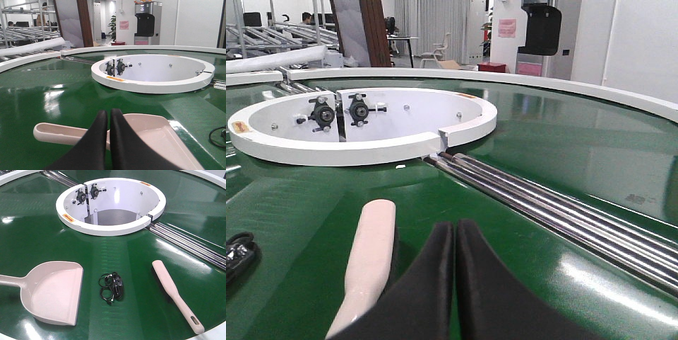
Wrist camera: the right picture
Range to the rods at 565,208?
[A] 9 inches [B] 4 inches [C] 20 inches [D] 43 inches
C

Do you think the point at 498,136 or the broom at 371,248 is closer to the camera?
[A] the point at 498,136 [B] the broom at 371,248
B

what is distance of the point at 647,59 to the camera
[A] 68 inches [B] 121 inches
B

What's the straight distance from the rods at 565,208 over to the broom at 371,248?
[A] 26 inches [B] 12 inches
B

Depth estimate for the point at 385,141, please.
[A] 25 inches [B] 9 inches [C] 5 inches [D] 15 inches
A

